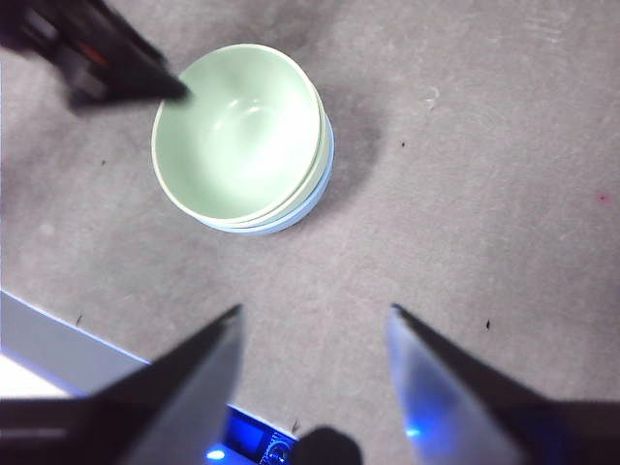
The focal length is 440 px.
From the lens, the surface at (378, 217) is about 36.9 cm away.
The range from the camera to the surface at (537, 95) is 37.2 cm.
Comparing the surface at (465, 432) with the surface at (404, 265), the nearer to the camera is the surface at (465, 432).
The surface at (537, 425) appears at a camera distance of 6.1 cm.
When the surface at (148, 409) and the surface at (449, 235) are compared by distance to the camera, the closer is the surface at (148, 409).
